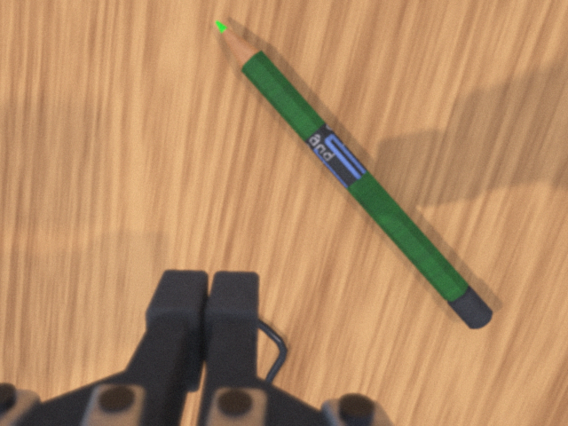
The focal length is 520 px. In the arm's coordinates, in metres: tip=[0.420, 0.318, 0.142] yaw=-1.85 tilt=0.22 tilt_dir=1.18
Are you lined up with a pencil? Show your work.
Pencil: at (358, 181)
Spot straight below the gripper: (275, 220)
Offset right in the picture ≈ 0.026 m
Offset up in the picture ≈ 0.017 m
Picture right, in the arm's axes = (cos(yaw), sin(yaw)) = (cos(-1.85), sin(-1.85)) = (-0.276, -0.961)
Picture up, in the arm's axes = (-sin(yaw), cos(yaw)) = (0.961, -0.276)
Move = offset right × picture right + offset up × picture up = 0.026 × (-0.276, -0.961) + 0.017 × (0.961, -0.276) = (0.009, -0.030) m
Target = tip + move = (0.420, 0.318) + (0.009, -0.030) = (0.429, 0.288) m
Distance to move = √(0.009² + (-0.030)²) = 0.031 m
Lined up (within 0.02 m)? 0.031 ≥ 0.02, so no
